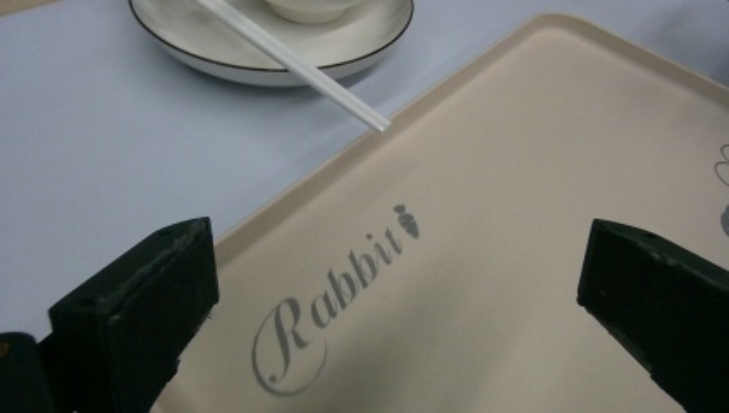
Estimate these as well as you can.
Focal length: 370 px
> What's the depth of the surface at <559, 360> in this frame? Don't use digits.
Sixteen centimetres.
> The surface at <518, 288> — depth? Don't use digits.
Eighteen centimetres.
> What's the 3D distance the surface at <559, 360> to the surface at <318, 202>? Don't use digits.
Thirteen centimetres.
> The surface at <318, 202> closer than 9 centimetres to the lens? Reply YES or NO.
NO.
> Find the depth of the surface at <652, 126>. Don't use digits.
Twenty-five centimetres.
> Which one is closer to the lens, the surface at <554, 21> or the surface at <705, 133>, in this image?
The surface at <705, 133>.
